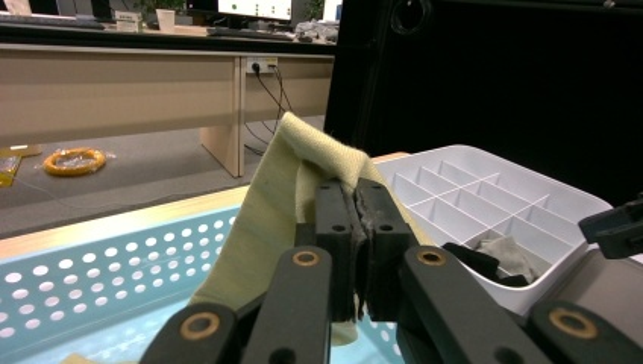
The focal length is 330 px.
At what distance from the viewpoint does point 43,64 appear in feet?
3.974

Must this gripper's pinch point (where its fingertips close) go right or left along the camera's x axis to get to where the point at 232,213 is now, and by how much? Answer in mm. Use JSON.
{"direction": "left", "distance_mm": 96}

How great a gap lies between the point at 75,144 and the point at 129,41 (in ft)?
4.609

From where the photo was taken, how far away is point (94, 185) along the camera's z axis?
5.409 ft

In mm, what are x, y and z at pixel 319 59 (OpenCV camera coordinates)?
(-12, -665, 1783)

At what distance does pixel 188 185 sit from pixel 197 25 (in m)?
0.856

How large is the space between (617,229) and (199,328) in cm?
34.9

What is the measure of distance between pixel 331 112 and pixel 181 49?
0.719 metres

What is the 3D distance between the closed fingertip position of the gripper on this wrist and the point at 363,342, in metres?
0.230

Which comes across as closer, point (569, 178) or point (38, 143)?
point (569, 178)

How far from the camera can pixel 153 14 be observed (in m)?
1.551

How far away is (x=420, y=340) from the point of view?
6.9cm

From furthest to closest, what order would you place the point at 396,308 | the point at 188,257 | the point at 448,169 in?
the point at 448,169
the point at 188,257
the point at 396,308

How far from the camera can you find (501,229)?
1.374 feet

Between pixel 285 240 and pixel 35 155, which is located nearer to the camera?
pixel 285 240

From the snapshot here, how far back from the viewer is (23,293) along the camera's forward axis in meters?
0.242

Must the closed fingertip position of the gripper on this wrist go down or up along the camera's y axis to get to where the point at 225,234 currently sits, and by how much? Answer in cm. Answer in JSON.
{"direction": "down", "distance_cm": 4.4}

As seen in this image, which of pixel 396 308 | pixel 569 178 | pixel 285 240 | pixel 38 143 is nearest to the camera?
pixel 396 308

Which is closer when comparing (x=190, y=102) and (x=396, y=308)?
(x=396, y=308)

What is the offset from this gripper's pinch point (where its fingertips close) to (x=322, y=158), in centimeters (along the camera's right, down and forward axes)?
(-0.9, -1.6, 0.7)

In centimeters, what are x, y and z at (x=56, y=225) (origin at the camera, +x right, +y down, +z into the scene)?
(-110.4, 17.9, 136.1)

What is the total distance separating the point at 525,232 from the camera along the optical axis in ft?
1.365

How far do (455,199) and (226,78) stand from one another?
139.2cm

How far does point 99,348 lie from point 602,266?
580 millimetres

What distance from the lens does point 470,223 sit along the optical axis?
0.409 meters

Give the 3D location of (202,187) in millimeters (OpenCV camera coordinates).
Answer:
(-630, 26, 1743)

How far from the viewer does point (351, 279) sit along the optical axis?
0.082 m
